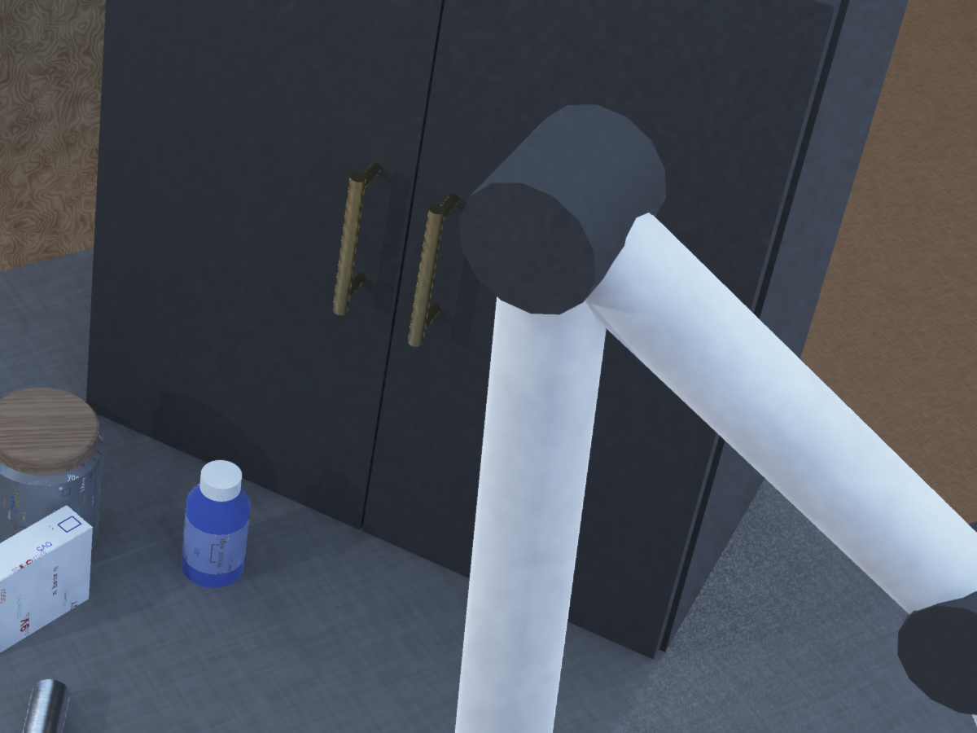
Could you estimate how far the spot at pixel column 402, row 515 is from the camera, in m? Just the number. 1.91
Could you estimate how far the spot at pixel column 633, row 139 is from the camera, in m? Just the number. 1.11
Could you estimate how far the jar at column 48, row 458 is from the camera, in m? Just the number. 1.79
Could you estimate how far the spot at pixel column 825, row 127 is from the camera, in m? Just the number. 1.61
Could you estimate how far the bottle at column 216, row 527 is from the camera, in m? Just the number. 1.83
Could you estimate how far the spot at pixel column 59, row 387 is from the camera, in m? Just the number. 2.01
